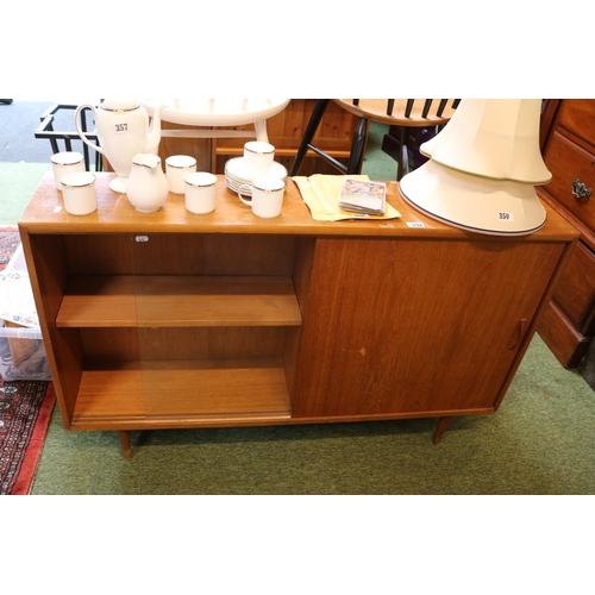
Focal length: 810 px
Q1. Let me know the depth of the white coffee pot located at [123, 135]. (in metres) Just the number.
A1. 1.76

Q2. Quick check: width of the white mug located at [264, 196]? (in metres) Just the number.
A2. 0.09

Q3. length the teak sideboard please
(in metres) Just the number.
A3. 1.26

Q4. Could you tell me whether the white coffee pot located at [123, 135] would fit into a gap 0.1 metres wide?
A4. no

